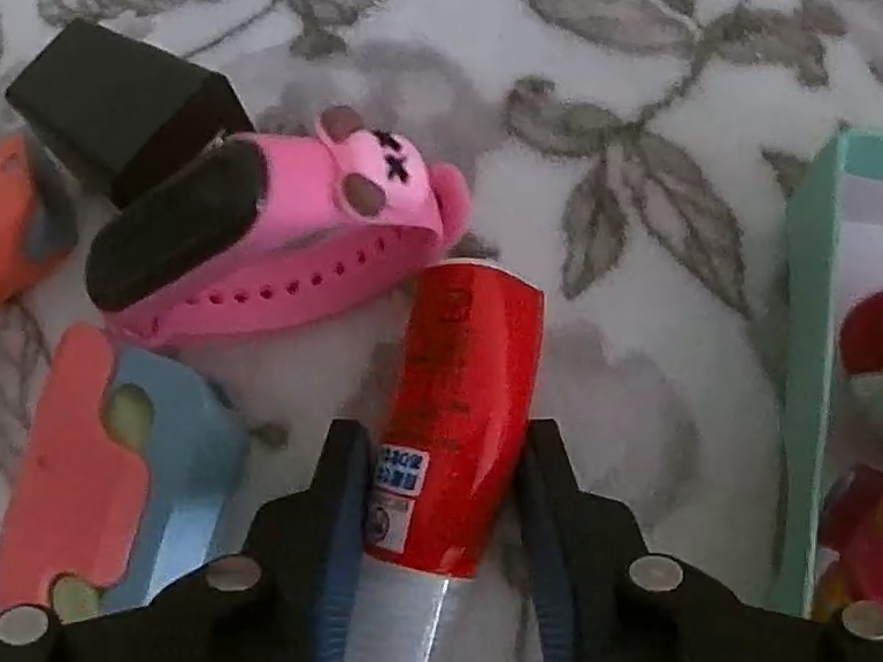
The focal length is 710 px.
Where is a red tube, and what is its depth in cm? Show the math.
Location: (457, 400)
Endpoints: (374, 464), (505, 496)
Apparent span = sqrt((505 - 374)^2 + (496 - 464)^2) = 135 px
Real span ≈ 2.1 cm
Depth = focal length * real span / apparent span = 710 * 2.1 / 135 = 11.0 cm
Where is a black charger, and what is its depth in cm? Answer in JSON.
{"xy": [128, 118], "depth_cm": 11.7}
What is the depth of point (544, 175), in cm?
14.7
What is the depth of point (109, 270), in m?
0.105
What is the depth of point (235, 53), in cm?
17.0
